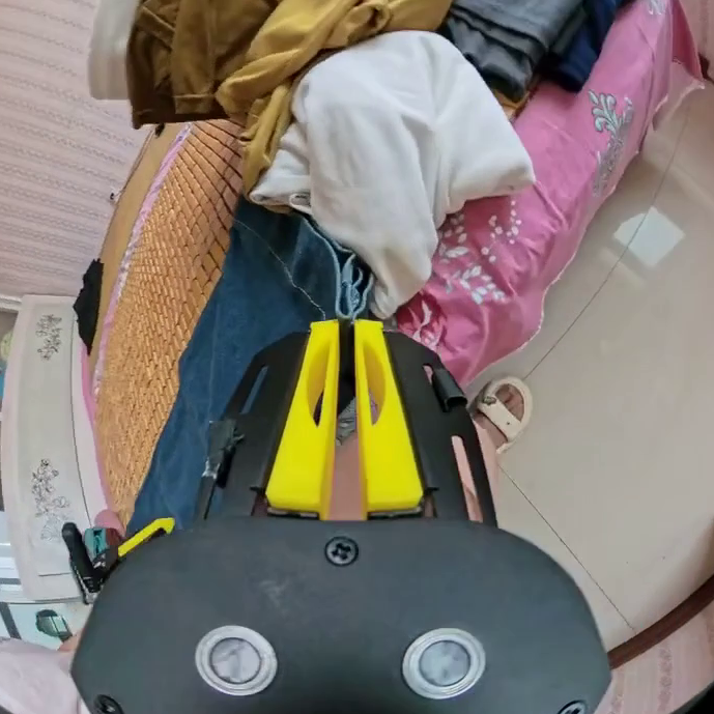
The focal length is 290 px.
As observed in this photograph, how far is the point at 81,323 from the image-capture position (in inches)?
49.15

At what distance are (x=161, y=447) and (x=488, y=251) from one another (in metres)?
0.572

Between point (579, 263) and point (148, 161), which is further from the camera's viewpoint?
point (148, 161)

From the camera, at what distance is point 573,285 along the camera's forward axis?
1.859ft

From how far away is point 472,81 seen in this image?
0.139 m

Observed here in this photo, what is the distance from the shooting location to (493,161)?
149 mm

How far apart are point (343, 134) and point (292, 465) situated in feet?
0.618

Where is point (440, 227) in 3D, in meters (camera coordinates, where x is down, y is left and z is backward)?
(-0.099, -0.066, -0.206)

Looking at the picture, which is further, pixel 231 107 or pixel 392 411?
pixel 231 107

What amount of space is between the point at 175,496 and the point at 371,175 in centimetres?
55.6

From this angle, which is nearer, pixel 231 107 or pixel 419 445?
pixel 419 445

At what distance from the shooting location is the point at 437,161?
0.515ft

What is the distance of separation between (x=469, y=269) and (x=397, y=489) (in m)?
0.192

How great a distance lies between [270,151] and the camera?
0.197 meters

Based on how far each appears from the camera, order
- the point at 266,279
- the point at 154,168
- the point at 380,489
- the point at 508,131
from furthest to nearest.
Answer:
the point at 154,168, the point at 266,279, the point at 508,131, the point at 380,489

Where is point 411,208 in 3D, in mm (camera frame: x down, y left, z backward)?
(-93, -36, -168)

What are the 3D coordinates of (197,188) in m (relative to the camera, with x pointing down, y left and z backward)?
(-0.341, 0.330, -0.477)

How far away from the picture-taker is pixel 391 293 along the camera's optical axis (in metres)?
0.201

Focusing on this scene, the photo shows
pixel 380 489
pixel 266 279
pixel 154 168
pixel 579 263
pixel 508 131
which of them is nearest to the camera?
pixel 380 489

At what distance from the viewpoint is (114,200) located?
125.3 cm

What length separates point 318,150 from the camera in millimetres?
163

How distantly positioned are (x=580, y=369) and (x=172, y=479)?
859 millimetres

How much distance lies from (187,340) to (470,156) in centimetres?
45.8
